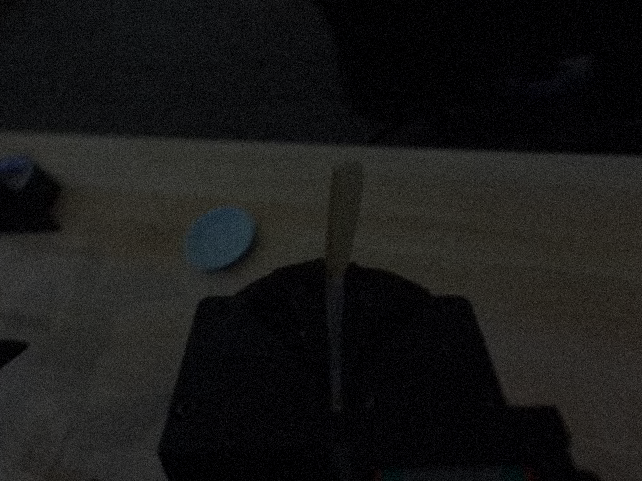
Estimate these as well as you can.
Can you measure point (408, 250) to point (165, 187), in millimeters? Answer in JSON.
{"result_mm": 321}
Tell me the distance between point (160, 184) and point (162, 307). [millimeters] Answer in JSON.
{"result_mm": 179}
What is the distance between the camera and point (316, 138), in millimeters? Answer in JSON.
{"result_mm": 1869}
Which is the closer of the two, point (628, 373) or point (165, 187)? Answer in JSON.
{"result": "point (628, 373)"}
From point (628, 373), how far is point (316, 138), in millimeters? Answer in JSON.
{"result_mm": 1610}
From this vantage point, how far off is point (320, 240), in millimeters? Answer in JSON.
{"result_mm": 500}
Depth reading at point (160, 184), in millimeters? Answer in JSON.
{"result_mm": 615}
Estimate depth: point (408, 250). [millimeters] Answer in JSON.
{"result_mm": 464}
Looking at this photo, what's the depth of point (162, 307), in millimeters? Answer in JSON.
{"result_mm": 508}
